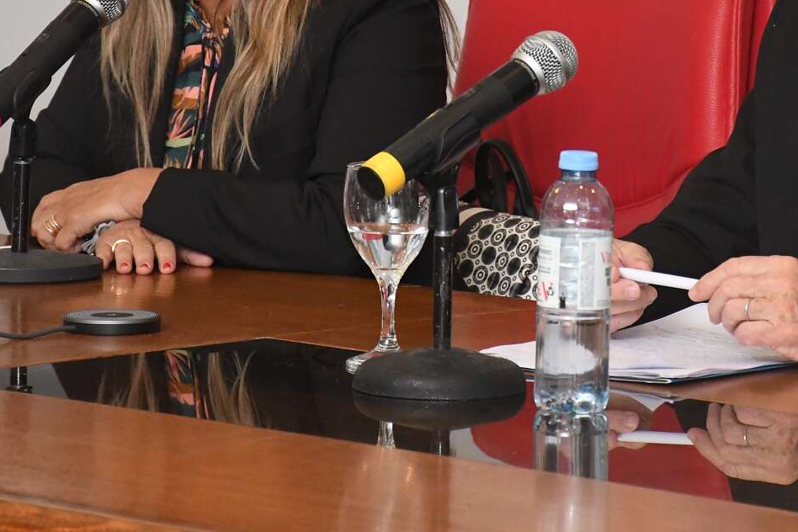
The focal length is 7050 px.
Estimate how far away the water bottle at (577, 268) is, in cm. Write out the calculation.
Opposite edges: (578, 150), (569, 415)
True size ≈ 21.8 cm
Size in the image = √((578 − 569)² + (415 − 150)²) = 265 px
Distance from the camera = focal length × true size ÷ size in the image = 7050 × 21.8 ÷ 265 = 580.0 cm
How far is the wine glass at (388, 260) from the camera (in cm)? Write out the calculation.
Opposite edges: (356, 163), (356, 373)
True size ≈ 17.9 cm
Size in the image = 373 − 163 = 210 px
Distance from the camera = focal length × true size ÷ size in the image = 7050 × 17.9 ÷ 210 = 600.9 cm
